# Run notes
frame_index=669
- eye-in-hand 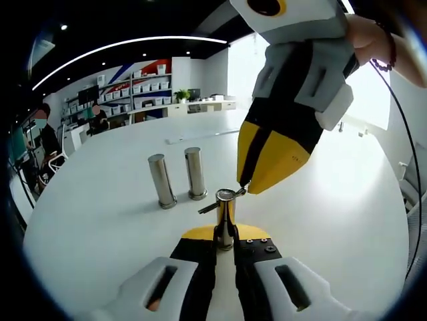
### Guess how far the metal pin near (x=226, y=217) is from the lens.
Around 9.3 cm.

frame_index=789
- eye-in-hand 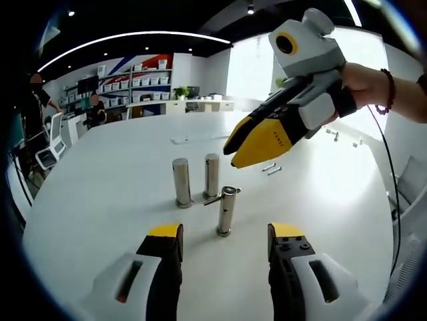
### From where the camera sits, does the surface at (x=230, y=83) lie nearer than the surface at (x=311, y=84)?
Nope.

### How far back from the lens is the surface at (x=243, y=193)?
Around 22.0 cm.

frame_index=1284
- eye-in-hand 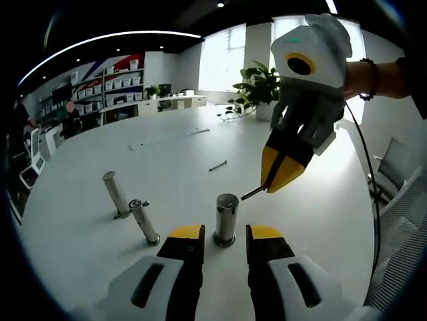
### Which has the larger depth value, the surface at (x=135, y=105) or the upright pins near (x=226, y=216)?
The surface at (x=135, y=105).

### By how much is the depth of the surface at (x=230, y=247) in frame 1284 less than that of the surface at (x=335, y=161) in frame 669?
13.7 cm.

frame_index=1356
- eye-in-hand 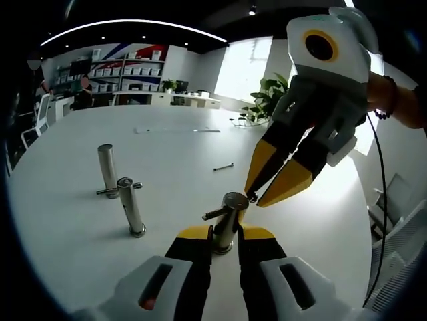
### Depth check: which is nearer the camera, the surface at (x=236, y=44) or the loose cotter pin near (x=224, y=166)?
The loose cotter pin near (x=224, y=166).

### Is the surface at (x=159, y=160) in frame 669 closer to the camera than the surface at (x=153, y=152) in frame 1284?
Yep.

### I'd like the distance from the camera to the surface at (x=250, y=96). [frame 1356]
Around 311.2 cm.

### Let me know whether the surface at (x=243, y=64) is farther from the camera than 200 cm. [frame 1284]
Yep.

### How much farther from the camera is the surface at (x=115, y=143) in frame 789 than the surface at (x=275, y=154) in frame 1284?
22.6 cm.

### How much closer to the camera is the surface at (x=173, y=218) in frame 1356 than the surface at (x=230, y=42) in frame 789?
313.8 cm.

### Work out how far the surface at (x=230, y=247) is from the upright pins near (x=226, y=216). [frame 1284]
Around 5.3 cm.

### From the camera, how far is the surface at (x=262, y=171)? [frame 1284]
Around 15.3 cm.

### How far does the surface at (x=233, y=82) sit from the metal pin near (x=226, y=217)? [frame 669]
Around 443.5 cm.

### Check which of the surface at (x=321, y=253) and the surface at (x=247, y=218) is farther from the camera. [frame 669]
The surface at (x=247, y=218).

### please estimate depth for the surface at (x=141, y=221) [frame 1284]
Around 11.0 cm.

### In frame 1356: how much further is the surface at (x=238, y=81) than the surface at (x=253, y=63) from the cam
Around 47.5 cm.

